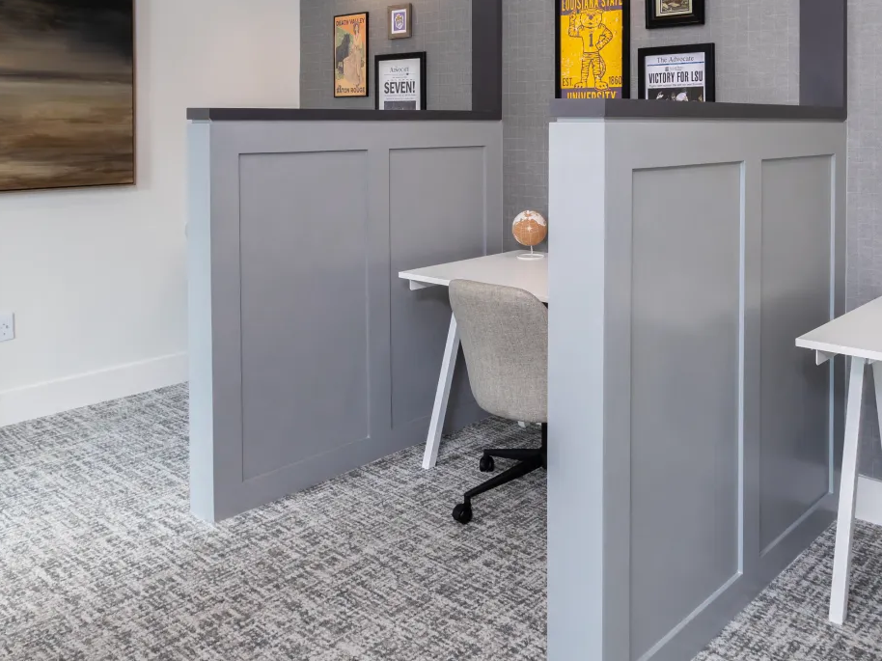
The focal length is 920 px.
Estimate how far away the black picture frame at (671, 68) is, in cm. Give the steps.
Edges: (637, 72), (714, 72)
Real size: about 27.4 cm
Size in the image = 714 - 637 = 77 px
Distance = focal length * real size / size in the image = 920 * 27.4 / 77 = 327.4 cm
